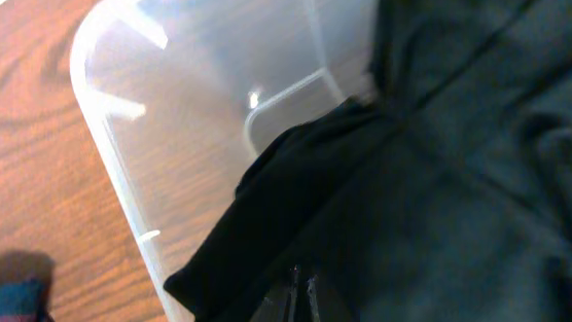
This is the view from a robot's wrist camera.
What's the camera's distance to the spot at pixel (287, 314)? Roughly is fine.
It's roughly 7 centimetres from the lens.
How far from the camera would you say the spot at pixel (49, 300) is? Roughly is fine.
29 centimetres, roughly.
In this photo, does the spot at pixel (131, 55) lie less than 60 centimetres from the point the shot was taken from?
yes
Tell me the distance from the viewpoint to the spot at pixel (458, 168). Roughly is fine.
Depth: 13 centimetres.
How far does the spot at pixel (357, 3) lie from the point of view of this shot? Roughly is fine.
24 centimetres from the camera.
I'd like to know the distance between the spot at pixel (380, 150) and the spot at pixel (382, 13). Roughly is fine.
Around 6 centimetres, point to point.
The spot at pixel (357, 3) and the spot at pixel (458, 168): distance? Roughly is fine.
Just about 16 centimetres.
What distance separates the spot at pixel (380, 150) from the camera? Roughly is fine.
About 13 centimetres from the camera.
